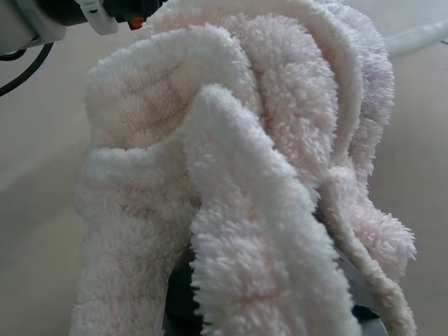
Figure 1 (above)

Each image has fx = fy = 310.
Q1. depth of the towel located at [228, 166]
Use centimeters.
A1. It's roughly 6.1 centimetres from the lens.

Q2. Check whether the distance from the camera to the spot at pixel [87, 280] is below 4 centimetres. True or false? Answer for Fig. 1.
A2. False.

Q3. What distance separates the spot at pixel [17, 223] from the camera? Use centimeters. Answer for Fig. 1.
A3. I'd say 26.2 centimetres.

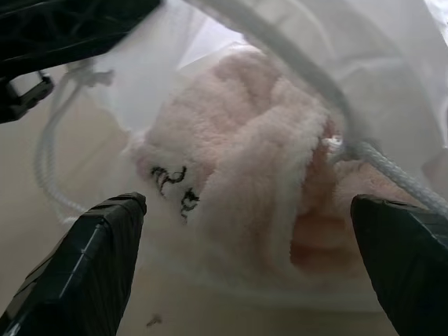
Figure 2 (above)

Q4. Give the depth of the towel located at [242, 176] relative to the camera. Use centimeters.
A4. Its depth is about 10.5 centimetres.

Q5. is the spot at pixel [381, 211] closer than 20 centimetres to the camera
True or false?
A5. True.

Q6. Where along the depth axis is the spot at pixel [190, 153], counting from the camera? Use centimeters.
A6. I'd say 12.5 centimetres.

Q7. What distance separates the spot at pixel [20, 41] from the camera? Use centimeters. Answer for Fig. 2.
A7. Maybe 9.8 centimetres.

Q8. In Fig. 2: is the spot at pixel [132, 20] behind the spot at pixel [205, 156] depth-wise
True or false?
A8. False.

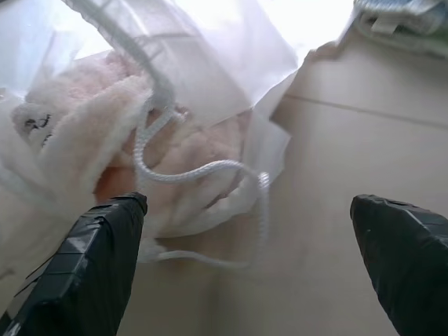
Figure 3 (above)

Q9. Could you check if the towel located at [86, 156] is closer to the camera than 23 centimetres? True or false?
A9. True.

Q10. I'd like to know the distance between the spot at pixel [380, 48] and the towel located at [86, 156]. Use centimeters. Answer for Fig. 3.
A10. The distance is about 27.4 centimetres.

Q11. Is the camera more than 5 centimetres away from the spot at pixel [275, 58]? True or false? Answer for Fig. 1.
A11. True.

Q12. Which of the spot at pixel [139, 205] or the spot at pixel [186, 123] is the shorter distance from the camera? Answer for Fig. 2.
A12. The spot at pixel [139, 205] is nearer.

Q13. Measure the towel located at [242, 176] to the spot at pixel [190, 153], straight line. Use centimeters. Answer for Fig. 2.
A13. Straight line: 3.0 centimetres.

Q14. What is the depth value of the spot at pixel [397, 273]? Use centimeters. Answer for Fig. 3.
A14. 7.6 centimetres, roughly.

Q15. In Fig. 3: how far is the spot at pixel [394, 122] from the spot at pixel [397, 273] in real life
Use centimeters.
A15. Straight line: 16.2 centimetres.

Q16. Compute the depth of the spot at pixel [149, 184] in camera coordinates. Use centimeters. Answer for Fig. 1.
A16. I'd estimate 7.7 centimetres.

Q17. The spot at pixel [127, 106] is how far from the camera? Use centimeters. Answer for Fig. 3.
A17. Depth: 13.2 centimetres.

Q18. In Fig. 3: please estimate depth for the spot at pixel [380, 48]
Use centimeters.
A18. The camera is 28.5 centimetres from the spot at pixel [380, 48].

